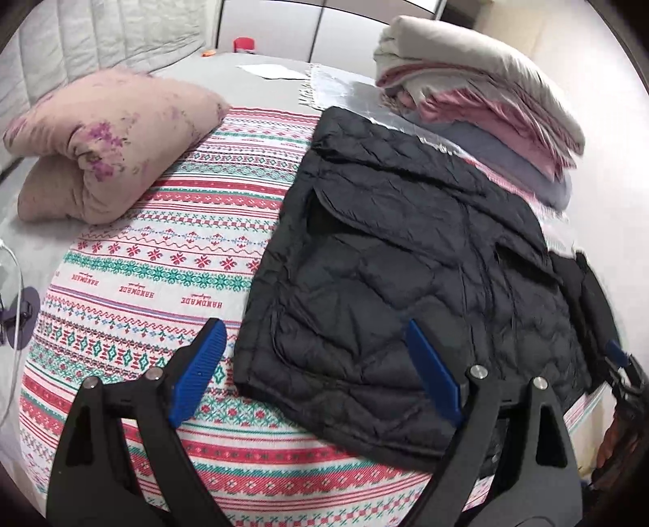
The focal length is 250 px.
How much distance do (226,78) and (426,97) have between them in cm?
63.2

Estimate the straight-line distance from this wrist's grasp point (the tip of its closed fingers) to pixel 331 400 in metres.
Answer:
0.09

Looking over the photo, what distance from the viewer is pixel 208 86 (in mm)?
572

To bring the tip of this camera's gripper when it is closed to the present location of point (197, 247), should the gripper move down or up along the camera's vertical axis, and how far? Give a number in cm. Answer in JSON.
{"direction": "up", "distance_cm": 4.6}

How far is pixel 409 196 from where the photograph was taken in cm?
34.3

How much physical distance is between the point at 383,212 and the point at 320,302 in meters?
0.14

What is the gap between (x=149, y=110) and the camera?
21.2 cm

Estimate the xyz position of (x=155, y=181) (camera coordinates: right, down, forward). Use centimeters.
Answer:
(-22.4, -10.7, 28.7)

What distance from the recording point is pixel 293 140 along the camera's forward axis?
41.8 cm

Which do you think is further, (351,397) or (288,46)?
(288,46)

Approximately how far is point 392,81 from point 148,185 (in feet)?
2.23

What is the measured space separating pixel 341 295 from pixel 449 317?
122mm

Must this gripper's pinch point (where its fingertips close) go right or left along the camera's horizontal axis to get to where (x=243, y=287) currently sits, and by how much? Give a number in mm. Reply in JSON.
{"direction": "left", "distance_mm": 67}

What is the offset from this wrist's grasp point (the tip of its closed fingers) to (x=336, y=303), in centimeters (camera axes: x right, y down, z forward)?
(2.0, 0.6, 8.8)

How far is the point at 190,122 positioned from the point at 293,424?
385 millimetres

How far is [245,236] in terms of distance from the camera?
26.6 cm

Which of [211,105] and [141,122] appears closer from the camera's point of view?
[141,122]

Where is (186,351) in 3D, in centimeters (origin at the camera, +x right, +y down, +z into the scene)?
(-5.0, 3.7, 8.3)

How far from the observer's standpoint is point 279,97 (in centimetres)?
56.3

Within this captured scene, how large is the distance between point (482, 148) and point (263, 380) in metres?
0.88

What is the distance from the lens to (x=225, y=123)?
16.62 inches

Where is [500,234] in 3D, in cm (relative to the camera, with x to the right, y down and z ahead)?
(33.5, -4.2, 35.9)

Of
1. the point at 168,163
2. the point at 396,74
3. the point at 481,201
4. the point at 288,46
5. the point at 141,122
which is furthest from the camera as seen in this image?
the point at 288,46

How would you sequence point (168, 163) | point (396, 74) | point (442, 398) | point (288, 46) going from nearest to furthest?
point (442, 398)
point (168, 163)
point (396, 74)
point (288, 46)

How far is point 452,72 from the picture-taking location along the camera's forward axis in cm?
46.8

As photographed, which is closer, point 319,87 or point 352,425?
point 352,425

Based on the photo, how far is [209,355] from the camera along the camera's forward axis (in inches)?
3.65
